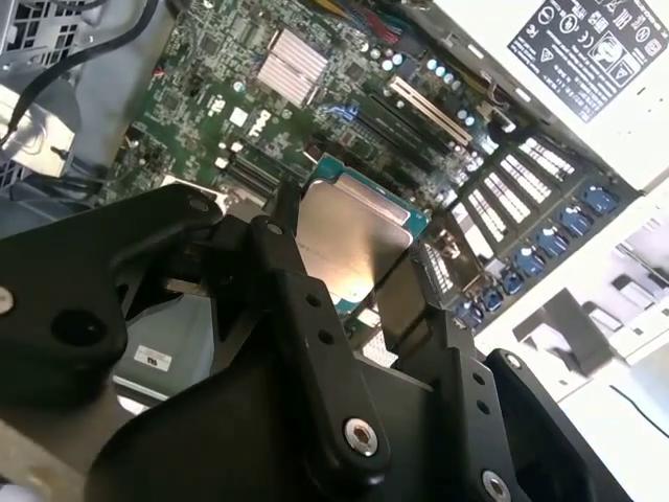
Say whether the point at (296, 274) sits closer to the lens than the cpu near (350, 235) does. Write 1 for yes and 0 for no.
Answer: 1
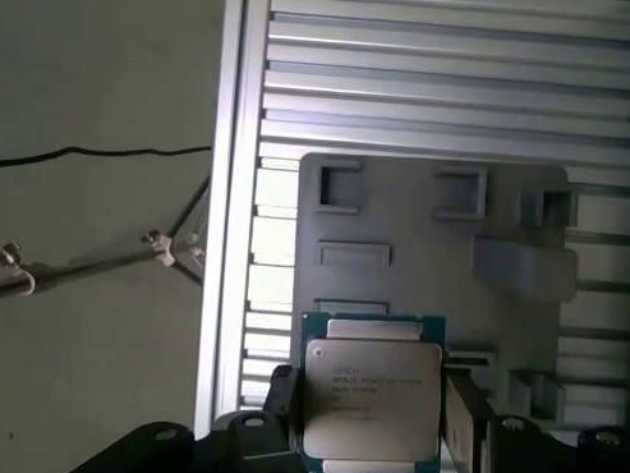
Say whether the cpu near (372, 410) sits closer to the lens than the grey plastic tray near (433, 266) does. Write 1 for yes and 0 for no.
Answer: 1
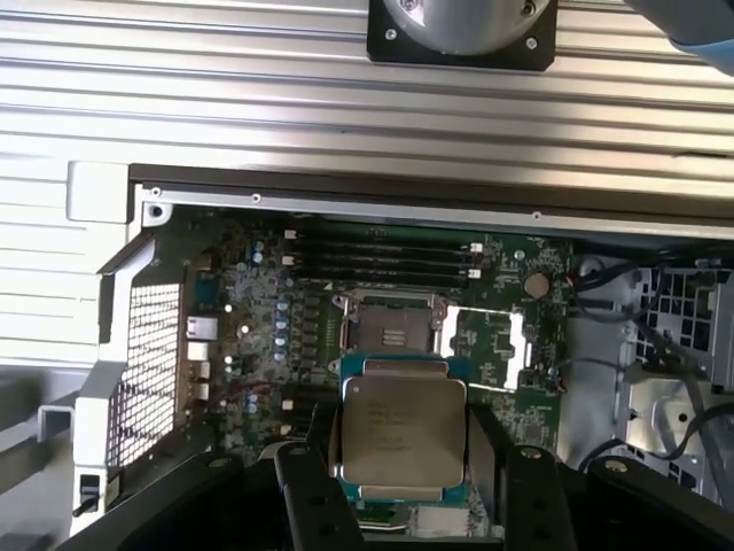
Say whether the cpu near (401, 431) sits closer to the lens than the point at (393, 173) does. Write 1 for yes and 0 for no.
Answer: 1
